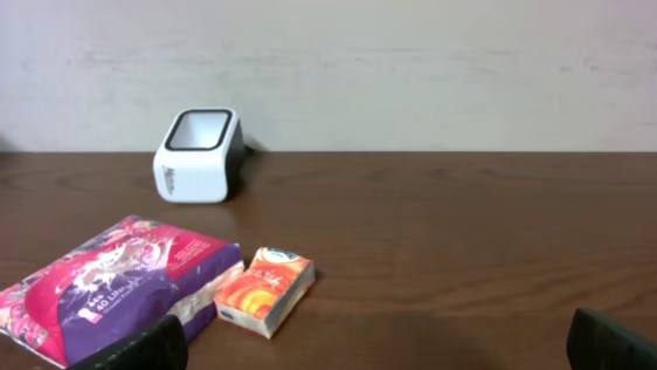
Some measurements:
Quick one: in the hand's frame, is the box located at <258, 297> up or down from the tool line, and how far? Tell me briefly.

The gripper should go 11.3cm down.

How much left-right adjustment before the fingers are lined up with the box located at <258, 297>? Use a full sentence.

The side-to-side move that centers the gripper on the box located at <258, 297> is 8.8cm left.

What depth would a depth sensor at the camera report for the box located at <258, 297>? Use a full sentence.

The box located at <258, 297> appears at a camera distance of 29.3cm.

